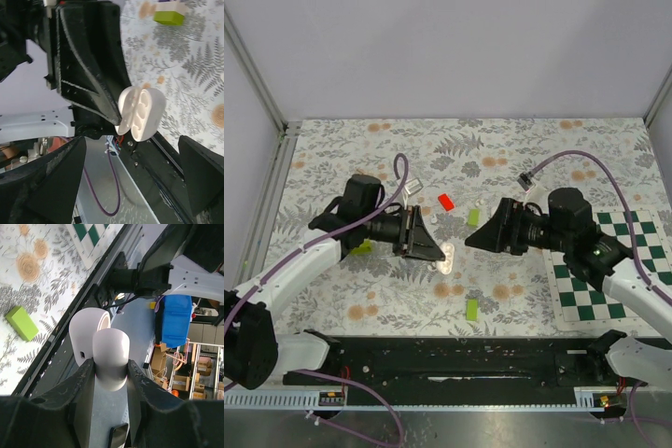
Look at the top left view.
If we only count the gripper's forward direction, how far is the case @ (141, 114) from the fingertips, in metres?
0.052 metres.
